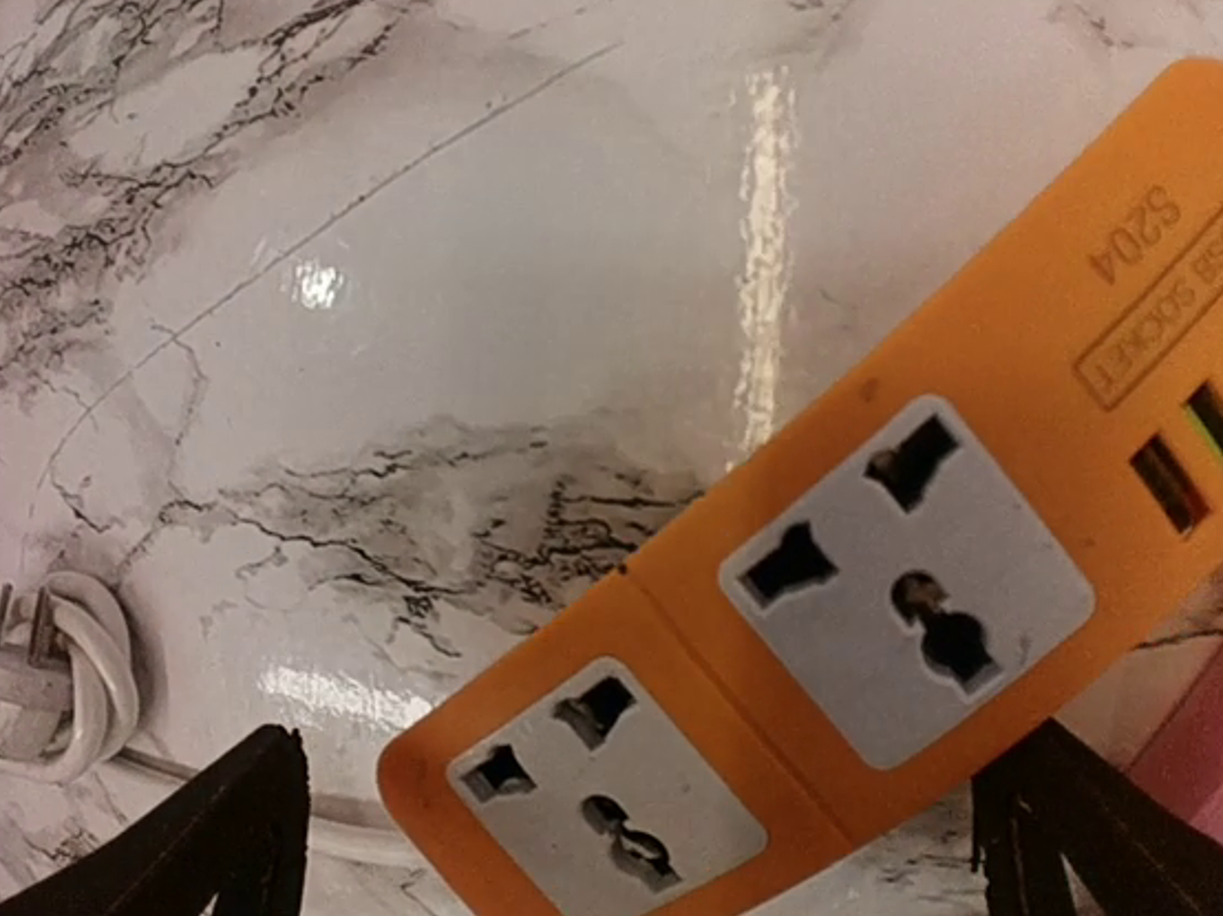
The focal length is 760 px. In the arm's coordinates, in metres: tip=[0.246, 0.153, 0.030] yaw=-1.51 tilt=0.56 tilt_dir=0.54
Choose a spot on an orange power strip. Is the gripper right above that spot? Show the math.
Orange power strip: at (1005, 495)
Spot straight below the gripper: (629, 775)
Gap right in the picture ≈ 0.044 m
Gap up in the picture ≈ 0.040 m
Picture right, in the arm's axes = (cos(yaw), sin(yaw)) = (cos(-1.51), sin(-1.51)) = (0.061, -0.998)
Picture up, in the arm's axes = (-sin(yaw), cos(yaw)) = (0.998, 0.061)
Move = gap right * picture right + gap up * picture up = 0.044 * (0.061, -0.998) + 0.040 * (0.998, 0.061) = (0.043, -0.041) m
New position = tip + move = (0.246, 0.153) + (0.043, -0.041) = (0.289, 0.112) m
Length of the move = sqrt(0.043^2 + (-0.041)^2) = 0.059 m
Lined up (within 0.02 m)? 0.059 >= 0.02, so no
